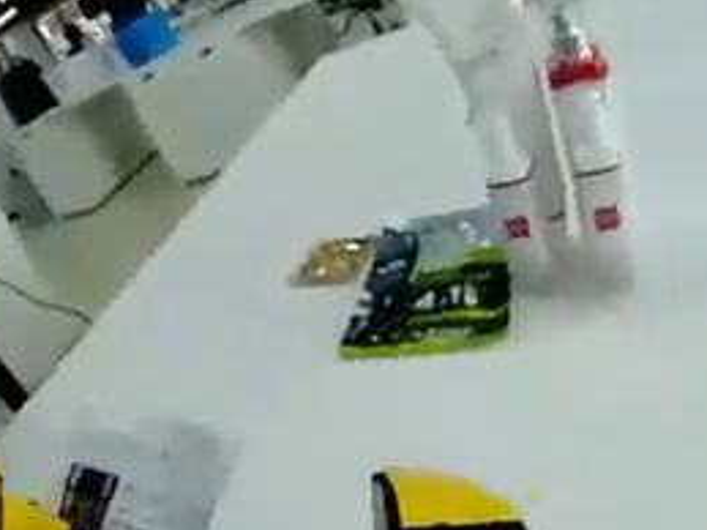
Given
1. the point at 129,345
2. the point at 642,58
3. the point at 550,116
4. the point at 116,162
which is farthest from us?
the point at 116,162

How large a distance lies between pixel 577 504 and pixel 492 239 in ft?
0.73

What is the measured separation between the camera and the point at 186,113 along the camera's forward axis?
111.14 inches

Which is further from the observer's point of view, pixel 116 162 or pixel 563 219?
pixel 116 162

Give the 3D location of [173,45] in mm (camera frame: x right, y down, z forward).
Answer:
(-948, -1216, 2895)

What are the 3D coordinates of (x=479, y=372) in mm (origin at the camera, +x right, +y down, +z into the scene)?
(74, 61, 325)

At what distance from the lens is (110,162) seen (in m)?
3.51

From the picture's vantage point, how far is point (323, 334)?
40.9 centimetres

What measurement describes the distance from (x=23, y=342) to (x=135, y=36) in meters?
1.81

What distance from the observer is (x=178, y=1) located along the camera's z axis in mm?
4805

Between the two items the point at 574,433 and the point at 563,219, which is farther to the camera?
the point at 563,219

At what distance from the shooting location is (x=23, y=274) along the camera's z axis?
6.100 feet

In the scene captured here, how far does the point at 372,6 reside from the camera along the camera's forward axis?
363.7cm

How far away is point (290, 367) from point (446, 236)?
157mm

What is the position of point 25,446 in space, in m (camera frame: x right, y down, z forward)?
(-0.259, 0.157, 0.403)

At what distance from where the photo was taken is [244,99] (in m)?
2.74

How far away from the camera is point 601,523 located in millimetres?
221

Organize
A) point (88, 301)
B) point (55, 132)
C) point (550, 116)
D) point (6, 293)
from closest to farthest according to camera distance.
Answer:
point (550, 116)
point (6, 293)
point (88, 301)
point (55, 132)

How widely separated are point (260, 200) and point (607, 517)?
20.53 inches

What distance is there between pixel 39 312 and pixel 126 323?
168.7 cm

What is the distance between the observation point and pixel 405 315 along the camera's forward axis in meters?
0.39

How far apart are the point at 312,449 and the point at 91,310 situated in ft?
7.29

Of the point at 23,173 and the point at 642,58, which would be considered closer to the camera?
the point at 642,58
